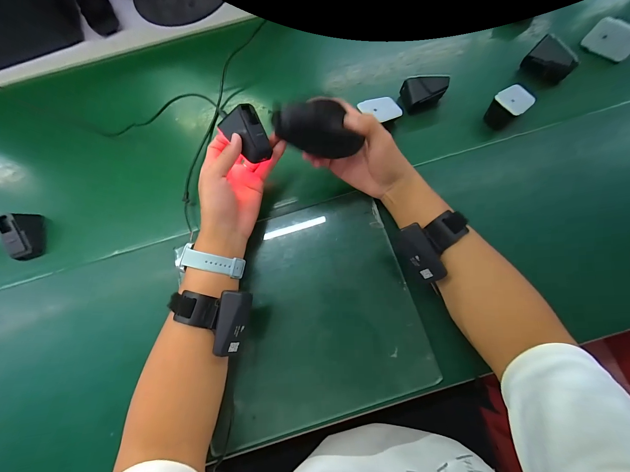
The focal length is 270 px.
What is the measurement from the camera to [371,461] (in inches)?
13.90

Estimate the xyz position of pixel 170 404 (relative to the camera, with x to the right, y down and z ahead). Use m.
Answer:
(-0.151, 0.177, 0.284)

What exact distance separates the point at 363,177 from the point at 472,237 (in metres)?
0.151

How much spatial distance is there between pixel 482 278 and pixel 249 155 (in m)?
0.309

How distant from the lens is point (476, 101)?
1.462ft

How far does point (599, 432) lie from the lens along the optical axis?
18.9 cm

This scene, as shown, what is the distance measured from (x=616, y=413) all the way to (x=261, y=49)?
0.615m

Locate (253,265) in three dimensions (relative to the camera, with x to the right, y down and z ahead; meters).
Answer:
(-0.088, 0.042, 0.386)

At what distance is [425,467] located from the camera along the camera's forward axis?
30.5cm

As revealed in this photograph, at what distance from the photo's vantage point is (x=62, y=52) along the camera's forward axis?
0.494 metres

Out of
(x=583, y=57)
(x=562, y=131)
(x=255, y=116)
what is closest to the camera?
(x=255, y=116)

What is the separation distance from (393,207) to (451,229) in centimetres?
7.8

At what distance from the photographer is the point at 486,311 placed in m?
0.305

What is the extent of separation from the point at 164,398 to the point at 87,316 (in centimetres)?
20.9

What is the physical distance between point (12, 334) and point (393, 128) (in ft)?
2.139

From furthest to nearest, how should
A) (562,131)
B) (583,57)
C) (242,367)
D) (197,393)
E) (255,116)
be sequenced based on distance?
(562,131), (583,57), (242,367), (255,116), (197,393)

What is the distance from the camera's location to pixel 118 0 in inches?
21.27

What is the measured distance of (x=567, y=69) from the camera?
0.423 metres

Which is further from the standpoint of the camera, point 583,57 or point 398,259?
point 583,57

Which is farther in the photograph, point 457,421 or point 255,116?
point 457,421

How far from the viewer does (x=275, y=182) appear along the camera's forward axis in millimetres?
443

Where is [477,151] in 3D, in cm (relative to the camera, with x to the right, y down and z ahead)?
(25.6, -13.4, 42.6)
